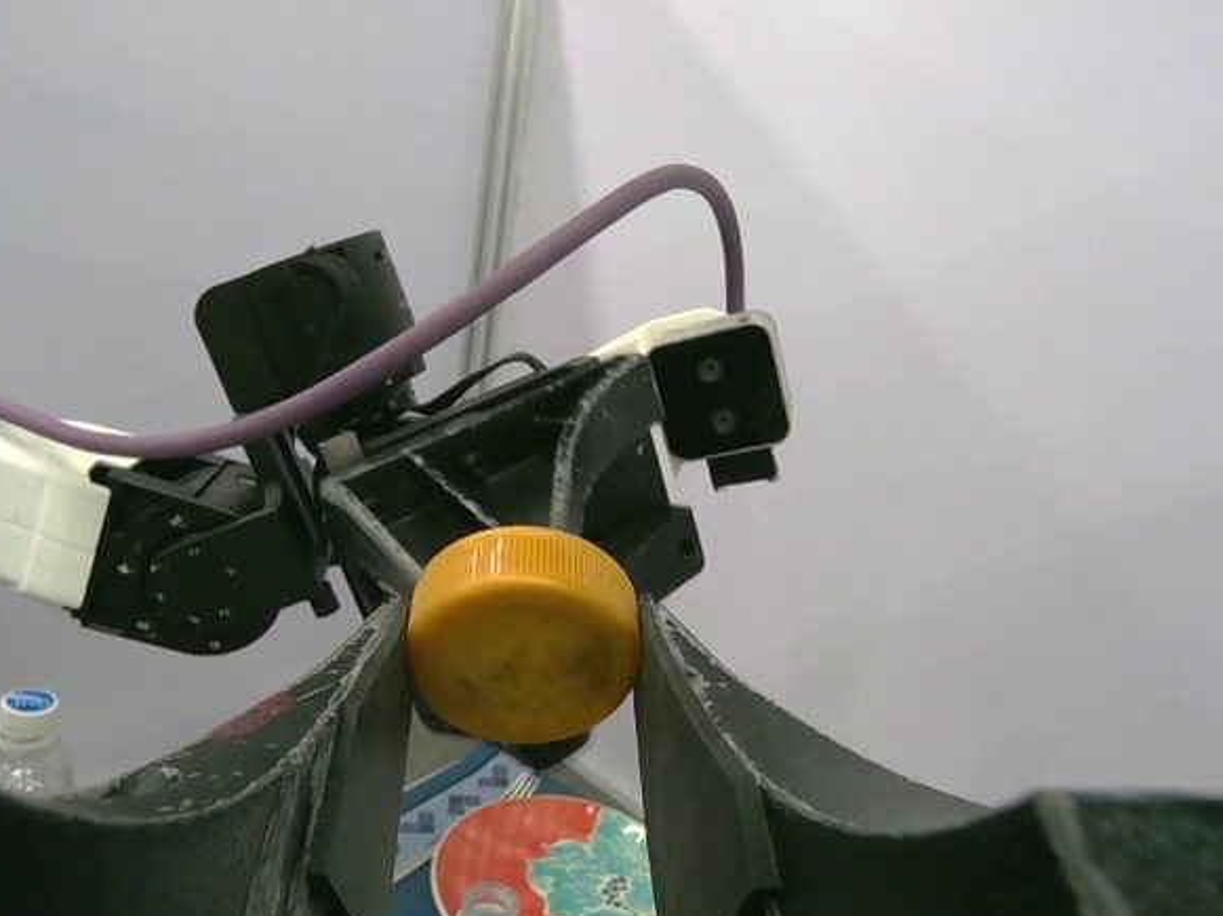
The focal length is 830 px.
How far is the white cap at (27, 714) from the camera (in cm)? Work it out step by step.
Physical span ≈ 3.3 cm
Opposite edges: (27, 689), (27, 748)
Apparent span = 748 − 689 = 59 px
Distance = focal length × physical span ÷ apparent span = 830 × 3.3 ÷ 59 = 46.4 cm
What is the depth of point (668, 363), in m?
0.270
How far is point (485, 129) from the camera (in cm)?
89.6
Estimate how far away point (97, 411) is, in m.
0.721
